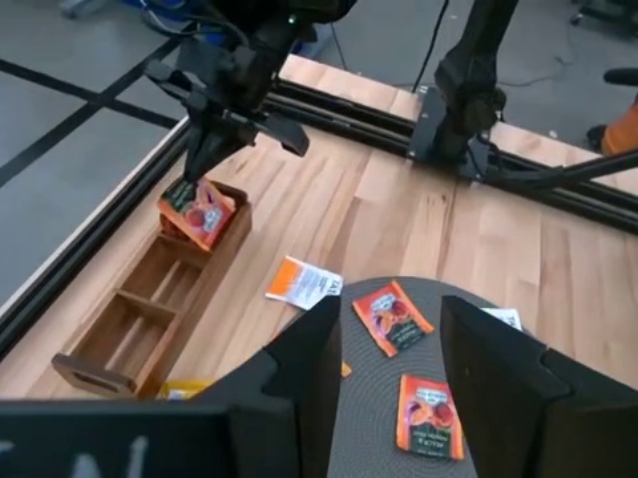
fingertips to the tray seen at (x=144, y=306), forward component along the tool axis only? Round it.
Roughly 28 centimetres.
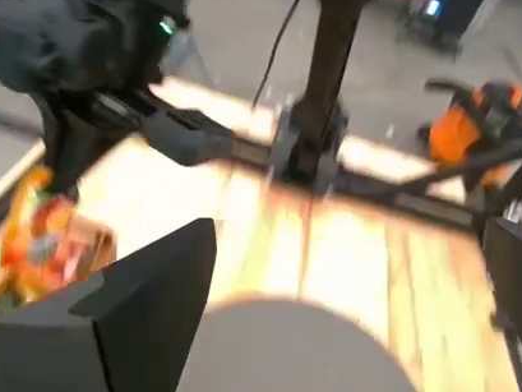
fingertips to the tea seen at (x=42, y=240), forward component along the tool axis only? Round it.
Roughly 14 centimetres.
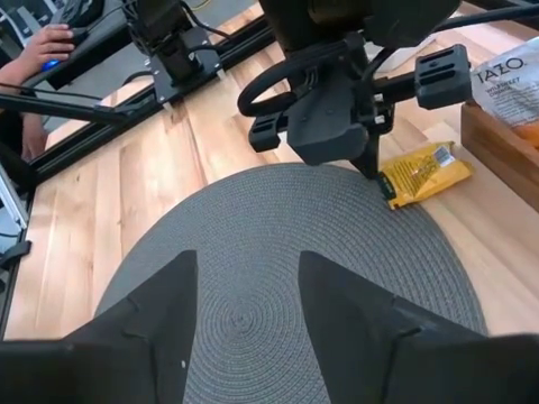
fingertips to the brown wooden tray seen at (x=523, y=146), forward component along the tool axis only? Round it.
Roughly 16 centimetres.
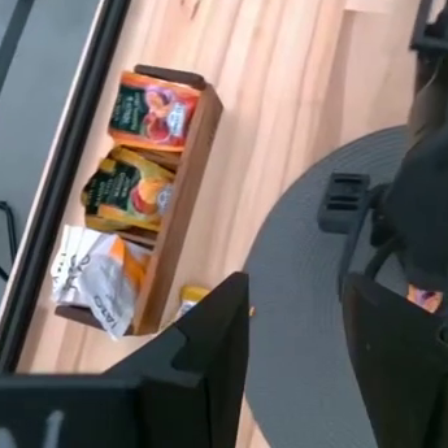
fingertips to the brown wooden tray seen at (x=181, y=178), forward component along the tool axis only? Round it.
Roughly 27 centimetres.
